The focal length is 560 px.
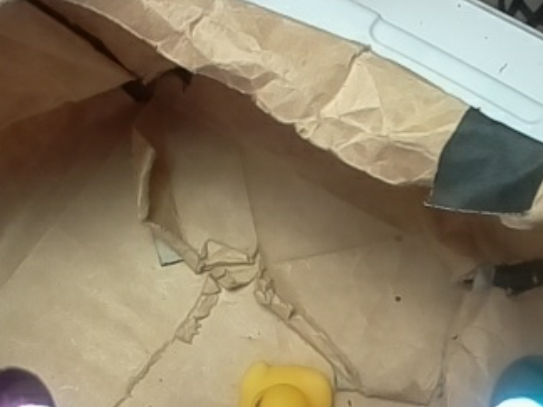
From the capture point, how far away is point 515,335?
180mm

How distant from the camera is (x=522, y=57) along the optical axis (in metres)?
0.251

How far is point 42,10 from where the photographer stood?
0.123 metres

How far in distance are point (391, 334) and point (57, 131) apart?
153 millimetres

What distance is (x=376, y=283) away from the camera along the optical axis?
21.1 centimetres

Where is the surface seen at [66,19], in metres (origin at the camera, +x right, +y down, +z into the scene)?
(-0.050, -0.045, 0.132)

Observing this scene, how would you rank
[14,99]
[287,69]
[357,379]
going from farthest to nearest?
[357,379], [14,99], [287,69]

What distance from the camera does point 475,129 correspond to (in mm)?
118

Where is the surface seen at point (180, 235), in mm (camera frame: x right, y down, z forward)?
(-35, 12, 215)

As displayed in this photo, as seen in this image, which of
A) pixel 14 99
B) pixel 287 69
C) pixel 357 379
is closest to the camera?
pixel 287 69

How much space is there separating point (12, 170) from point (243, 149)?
92 millimetres

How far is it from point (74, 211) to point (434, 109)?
0.495 feet

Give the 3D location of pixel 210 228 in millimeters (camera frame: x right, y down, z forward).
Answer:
(-24, 10, 217)

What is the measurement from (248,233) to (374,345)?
6.3 cm

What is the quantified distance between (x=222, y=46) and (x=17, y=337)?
0.143 metres

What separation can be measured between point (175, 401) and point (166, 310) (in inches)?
1.29

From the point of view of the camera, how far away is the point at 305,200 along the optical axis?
222 millimetres

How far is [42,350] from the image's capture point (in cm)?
19.9

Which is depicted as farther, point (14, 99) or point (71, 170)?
point (71, 170)

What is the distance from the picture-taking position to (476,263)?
188mm

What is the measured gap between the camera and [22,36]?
13.0cm
